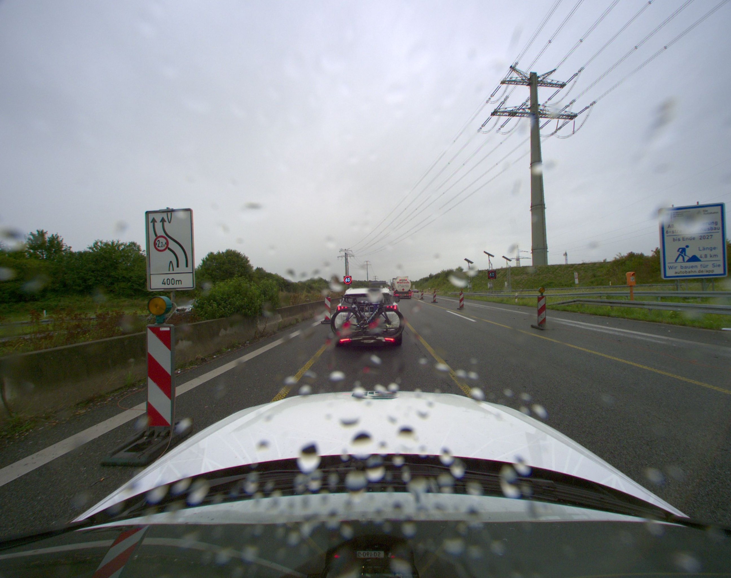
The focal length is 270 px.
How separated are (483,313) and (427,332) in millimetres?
7998

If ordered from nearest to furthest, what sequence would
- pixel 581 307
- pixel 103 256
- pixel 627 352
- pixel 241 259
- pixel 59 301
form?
1. pixel 627 352
2. pixel 581 307
3. pixel 59 301
4. pixel 103 256
5. pixel 241 259

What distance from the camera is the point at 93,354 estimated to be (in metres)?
4.04

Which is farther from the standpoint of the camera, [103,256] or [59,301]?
[103,256]

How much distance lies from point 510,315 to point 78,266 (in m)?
61.6

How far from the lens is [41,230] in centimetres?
4705

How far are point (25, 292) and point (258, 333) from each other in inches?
2076

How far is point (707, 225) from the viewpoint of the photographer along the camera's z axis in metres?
15.7

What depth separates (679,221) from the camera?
16037 mm

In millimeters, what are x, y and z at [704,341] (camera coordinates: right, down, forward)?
(8584, 1380, 7028)

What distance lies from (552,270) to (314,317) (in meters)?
61.1

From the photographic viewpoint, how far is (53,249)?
1823 inches

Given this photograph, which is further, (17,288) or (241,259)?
(241,259)

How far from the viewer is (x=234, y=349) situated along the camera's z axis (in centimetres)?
714

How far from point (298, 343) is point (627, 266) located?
6230cm

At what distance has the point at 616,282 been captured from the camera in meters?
46.5

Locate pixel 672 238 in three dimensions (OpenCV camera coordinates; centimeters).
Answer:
(1779, -283, 1610)

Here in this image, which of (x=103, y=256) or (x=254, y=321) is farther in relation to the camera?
(x=103, y=256)

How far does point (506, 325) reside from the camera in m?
10.8

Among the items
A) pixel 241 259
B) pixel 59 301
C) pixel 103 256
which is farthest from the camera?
pixel 241 259

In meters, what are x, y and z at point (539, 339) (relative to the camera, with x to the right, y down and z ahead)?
(4.88, 1.48, 7.93)

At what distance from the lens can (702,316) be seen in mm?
10335

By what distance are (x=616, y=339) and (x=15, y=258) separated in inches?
2747
